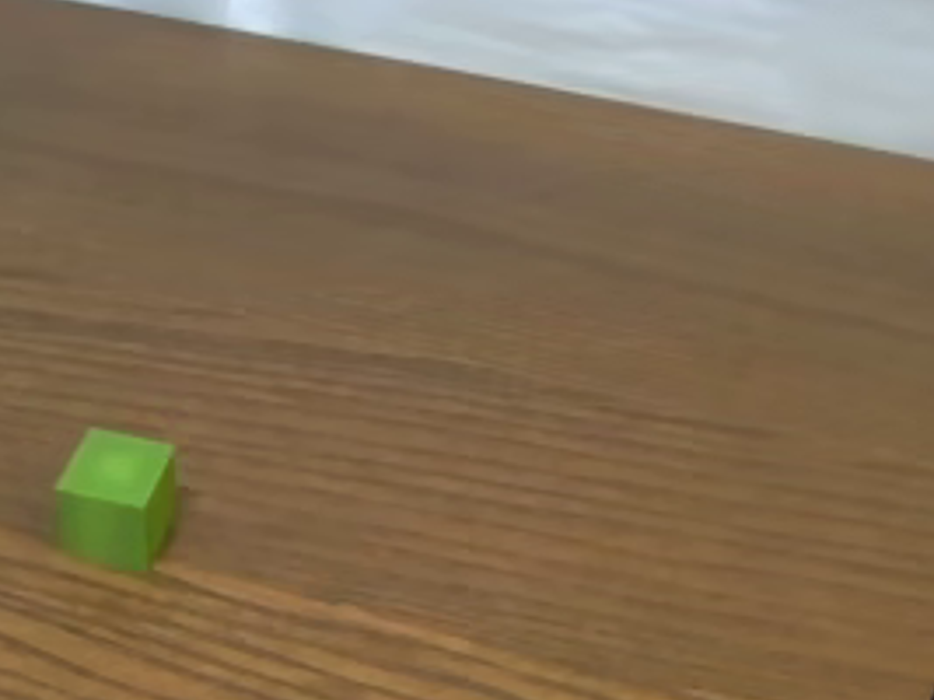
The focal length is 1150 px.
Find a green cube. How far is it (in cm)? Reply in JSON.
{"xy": [120, 481], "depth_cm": 32.0}
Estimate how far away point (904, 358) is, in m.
0.453
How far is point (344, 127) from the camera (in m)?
0.563
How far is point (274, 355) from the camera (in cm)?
41.4
